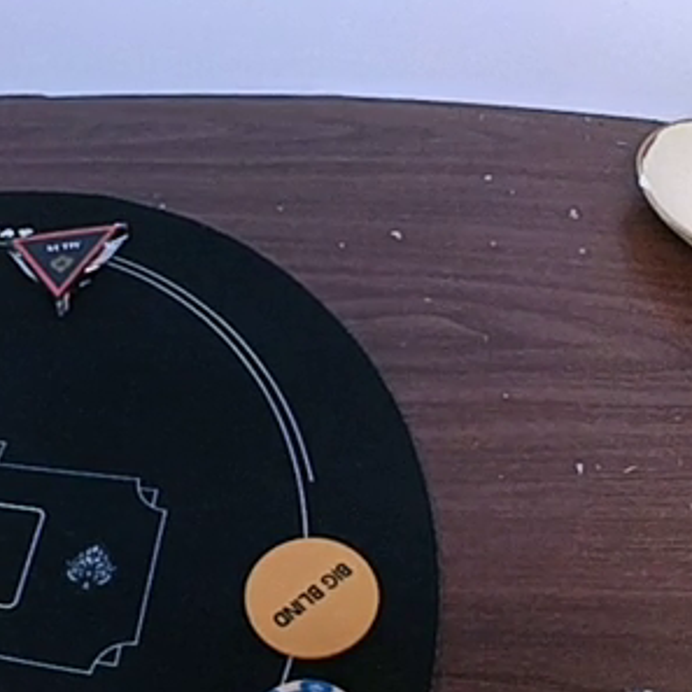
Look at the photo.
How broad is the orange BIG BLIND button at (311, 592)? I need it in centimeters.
About 4.8 cm.

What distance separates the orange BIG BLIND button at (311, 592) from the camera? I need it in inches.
About 10.9 in.

